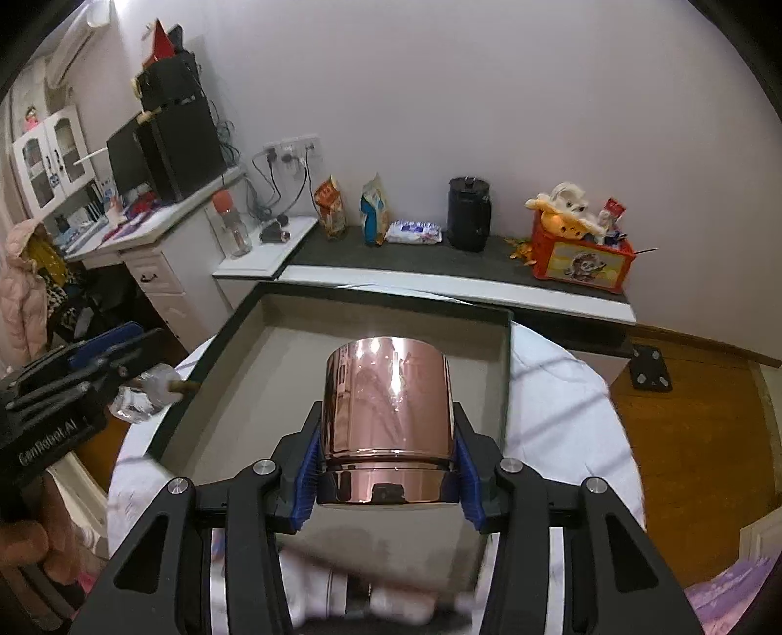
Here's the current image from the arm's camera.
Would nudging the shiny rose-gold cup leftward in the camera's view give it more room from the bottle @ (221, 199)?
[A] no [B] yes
[A]
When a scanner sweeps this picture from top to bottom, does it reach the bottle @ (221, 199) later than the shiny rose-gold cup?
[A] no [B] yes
[A]
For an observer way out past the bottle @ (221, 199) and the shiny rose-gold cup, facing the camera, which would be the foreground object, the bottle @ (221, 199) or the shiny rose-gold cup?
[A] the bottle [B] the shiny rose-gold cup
[A]
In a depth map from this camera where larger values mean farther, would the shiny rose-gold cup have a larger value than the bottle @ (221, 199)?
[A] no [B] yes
[A]
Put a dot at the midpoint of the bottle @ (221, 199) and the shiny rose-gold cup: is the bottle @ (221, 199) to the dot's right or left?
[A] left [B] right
[A]
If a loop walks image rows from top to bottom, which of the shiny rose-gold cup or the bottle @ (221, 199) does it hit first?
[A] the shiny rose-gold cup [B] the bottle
[B]
